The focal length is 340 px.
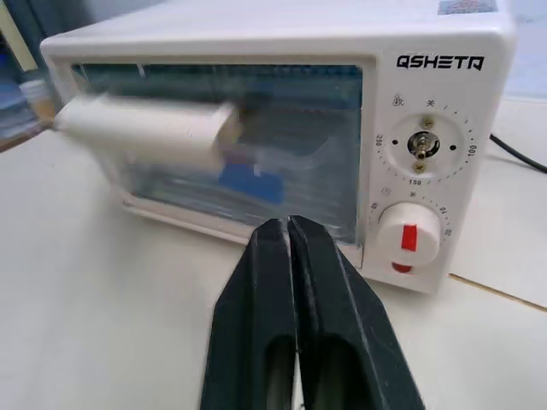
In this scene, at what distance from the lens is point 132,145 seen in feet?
0.764

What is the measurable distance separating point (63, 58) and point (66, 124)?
0.169 feet

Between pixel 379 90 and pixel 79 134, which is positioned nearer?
pixel 379 90

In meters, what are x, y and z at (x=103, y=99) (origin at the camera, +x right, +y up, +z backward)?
(-0.130, 0.082, -0.266)

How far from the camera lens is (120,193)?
33.8 cm

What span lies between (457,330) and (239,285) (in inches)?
8.55

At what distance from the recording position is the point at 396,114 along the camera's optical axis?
0.546 ft

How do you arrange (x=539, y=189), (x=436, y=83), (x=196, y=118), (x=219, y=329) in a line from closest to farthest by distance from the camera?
1. (x=219, y=329)
2. (x=436, y=83)
3. (x=196, y=118)
4. (x=539, y=189)

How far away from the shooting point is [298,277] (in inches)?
2.84

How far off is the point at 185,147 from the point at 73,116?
0.112 m

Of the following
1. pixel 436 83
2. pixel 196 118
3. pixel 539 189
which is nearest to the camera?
pixel 436 83

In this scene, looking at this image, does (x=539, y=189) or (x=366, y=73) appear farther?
(x=539, y=189)

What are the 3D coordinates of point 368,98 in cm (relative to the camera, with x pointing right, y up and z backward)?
(5.1, 5.3, -17.1)

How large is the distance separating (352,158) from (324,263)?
0.477ft

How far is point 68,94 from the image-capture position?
0.923 feet

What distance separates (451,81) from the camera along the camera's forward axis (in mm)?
147

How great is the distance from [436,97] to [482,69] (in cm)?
2.0

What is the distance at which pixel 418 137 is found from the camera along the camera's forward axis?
0.552ft

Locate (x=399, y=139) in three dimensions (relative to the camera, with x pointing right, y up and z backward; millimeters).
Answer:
(68, 33, -173)

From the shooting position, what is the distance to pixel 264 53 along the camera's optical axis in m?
0.176

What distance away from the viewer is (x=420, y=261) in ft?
0.635

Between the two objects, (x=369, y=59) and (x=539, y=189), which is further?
(x=539, y=189)

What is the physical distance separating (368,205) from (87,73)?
0.783 feet
